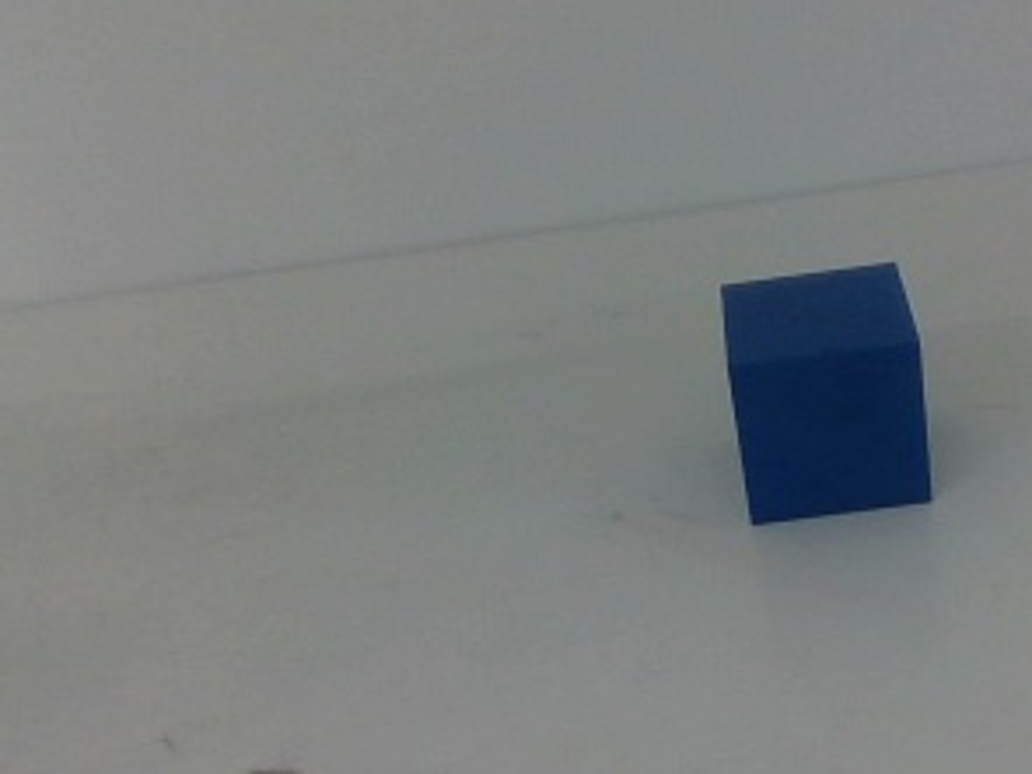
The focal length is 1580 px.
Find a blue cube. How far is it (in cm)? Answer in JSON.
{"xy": [827, 394], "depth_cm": 41.4}
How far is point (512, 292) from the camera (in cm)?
59.4
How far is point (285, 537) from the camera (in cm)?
46.2
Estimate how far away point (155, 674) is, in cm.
41.2
